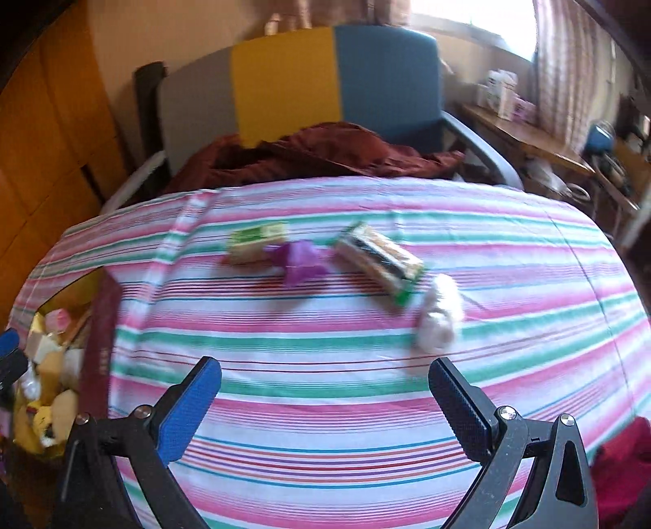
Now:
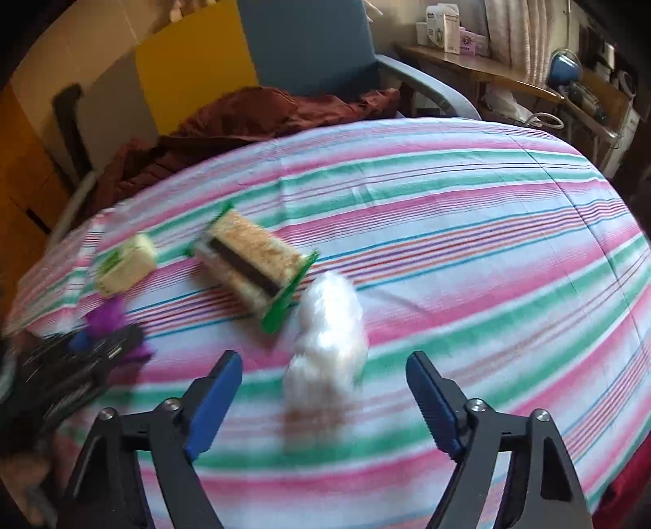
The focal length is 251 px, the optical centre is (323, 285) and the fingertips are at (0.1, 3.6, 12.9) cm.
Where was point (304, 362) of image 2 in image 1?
[438, 316]
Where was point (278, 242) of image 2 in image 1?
[406, 253]
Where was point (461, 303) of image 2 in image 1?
[505, 308]
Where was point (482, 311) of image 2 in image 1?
[515, 315]
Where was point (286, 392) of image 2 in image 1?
[420, 336]
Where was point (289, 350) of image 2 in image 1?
[412, 318]
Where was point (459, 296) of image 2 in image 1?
[504, 304]
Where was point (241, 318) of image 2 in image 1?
[378, 295]
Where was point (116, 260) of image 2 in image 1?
[257, 235]
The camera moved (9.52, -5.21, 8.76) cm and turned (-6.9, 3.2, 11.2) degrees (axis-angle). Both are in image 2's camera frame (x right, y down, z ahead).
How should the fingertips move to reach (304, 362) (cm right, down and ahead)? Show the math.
Match in image 1: (438, 316)
Lens distortion: too large to triangulate
Estimated depth ≈ 11.3 cm
Right of the camera = (x − centre x) × depth / focal length = (304 − 323) × 11.3 / 251 = -0.9 cm
Down from the camera = (y − centre y) × depth / focal length = (362 − 285) × 11.3 / 251 = 3.5 cm
Offset = (right, down, depth) − fingertips = (-0.9, 3.5, 11.3) − (0.1, 3.6, 12.9) = (-1.0, -0.1, -1.6) cm
Would closing now pinch that exact spot? yes
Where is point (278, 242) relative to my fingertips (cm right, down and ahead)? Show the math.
Match in image 1: (406, 253)
Lens distortion: small
Corrected for the turn = (406, 253) rotated by (6.9, -3.2, -11.2) degrees = (382, 208)
Parallax in x = 382 − 278 = 104 px
Pixels from centre = 382 − 323 = 59 px
Depth = (focal length × move right − pixels from centre × move ahead) / parallax = (251 × 9.52 − 59 × 8.76) / 104 = (2389.52 − 516.84) / 104 = 1872.68 / 104 = 18.0 cm
Right of the camera = (x − centre x) × depth / focal length = (278 − 323) × 18.0 / 251 = -3.2 cm
Down from the camera = (y − centre y) × depth / focal length = (242 − 285) × 18.0 / 251 = -3.1 cm
Offset = (right, down, depth) − fingertips = (-3.2, -3.1, 18.0) − (0.1, 3.6, 12.9) = (-3.3, -6.7, 5.1) cm
Would closing now pinch that exact spot? no
